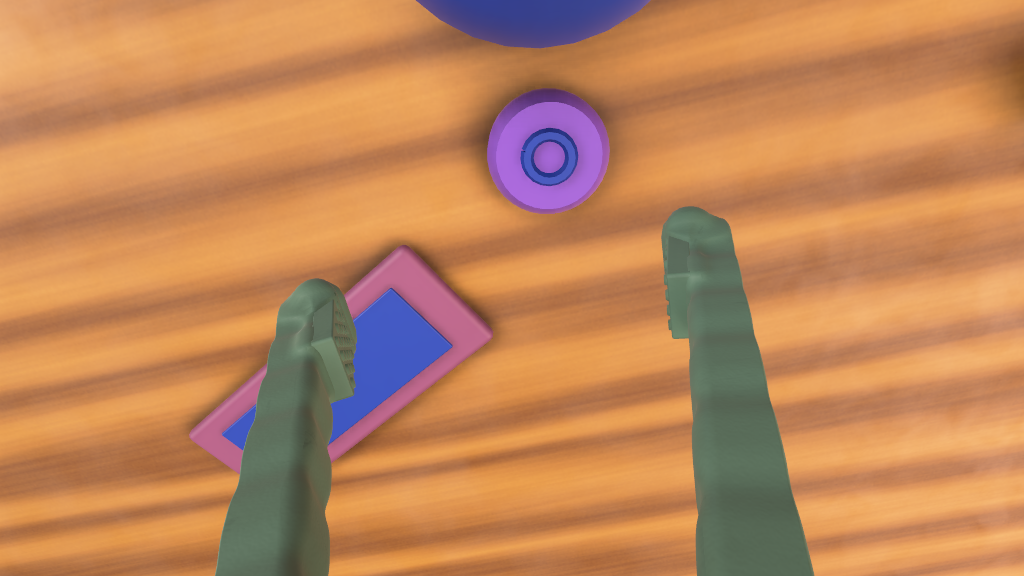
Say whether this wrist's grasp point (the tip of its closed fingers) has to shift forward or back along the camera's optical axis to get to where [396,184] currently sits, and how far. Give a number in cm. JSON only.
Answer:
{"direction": "forward", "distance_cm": 9.8}

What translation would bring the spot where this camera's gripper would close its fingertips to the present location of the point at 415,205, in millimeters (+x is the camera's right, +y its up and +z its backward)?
(-45, 38, -102)

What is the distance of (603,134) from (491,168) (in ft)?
0.17

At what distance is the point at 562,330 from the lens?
30.6cm

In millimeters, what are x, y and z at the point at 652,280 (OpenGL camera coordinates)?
(74, 4, -294)

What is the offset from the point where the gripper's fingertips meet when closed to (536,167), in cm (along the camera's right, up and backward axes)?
(1.4, 5.1, -7.7)

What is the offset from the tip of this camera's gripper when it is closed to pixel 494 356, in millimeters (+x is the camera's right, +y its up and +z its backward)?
(-7, -41, -138)

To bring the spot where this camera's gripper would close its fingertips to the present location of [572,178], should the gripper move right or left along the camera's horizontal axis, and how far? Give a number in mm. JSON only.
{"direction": "right", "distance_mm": 30}

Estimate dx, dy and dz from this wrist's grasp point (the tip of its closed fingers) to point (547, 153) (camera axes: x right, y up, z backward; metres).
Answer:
(0.018, 0.057, -0.075)

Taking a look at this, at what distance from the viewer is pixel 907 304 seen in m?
0.30

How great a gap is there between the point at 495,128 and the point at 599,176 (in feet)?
0.17

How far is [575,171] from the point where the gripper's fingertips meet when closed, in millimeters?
98

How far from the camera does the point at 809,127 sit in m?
0.26

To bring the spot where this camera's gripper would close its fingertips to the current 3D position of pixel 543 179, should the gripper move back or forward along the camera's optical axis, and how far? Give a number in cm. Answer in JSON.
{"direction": "forward", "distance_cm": 7.7}

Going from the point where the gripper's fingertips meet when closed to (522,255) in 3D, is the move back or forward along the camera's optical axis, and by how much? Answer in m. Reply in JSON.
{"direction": "forward", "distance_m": 0.114}

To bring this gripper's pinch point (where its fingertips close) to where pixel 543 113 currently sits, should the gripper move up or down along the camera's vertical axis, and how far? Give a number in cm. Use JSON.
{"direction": "up", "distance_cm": 7.3}

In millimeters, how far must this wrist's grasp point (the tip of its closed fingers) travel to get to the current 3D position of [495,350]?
142

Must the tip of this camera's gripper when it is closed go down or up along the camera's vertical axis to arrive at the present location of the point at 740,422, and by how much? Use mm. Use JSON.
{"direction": "down", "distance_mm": 23}

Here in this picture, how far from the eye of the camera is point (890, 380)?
32.1 cm

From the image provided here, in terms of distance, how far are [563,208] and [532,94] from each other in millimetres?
53
